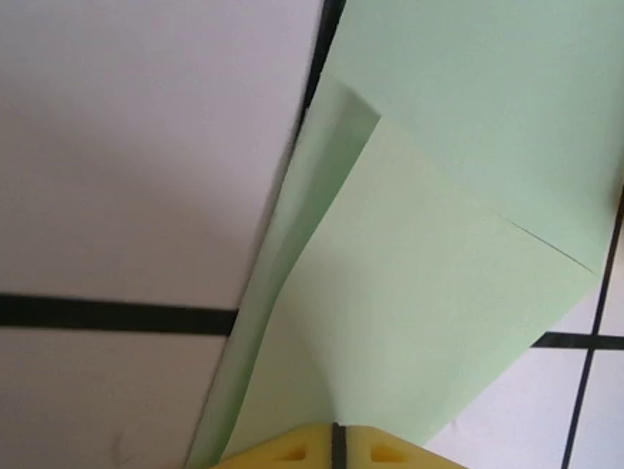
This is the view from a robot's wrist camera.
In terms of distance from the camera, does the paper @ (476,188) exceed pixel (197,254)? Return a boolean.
True

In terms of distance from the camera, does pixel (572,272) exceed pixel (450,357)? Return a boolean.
True

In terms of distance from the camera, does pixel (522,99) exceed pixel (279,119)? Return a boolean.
True

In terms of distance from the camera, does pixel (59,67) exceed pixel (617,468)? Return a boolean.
False

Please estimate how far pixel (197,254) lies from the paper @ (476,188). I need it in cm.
The distance from pixel (197,254) to the paper @ (476,188) is 5.8 cm.

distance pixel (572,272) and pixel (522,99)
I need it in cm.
The straight-line distance between pixel (572,272) and pixel (522,99) is 4.6 cm.

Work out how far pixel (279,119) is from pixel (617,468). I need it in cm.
Straight-line distance, pixel (279,119) to pixel (617,468): 15.4 cm.

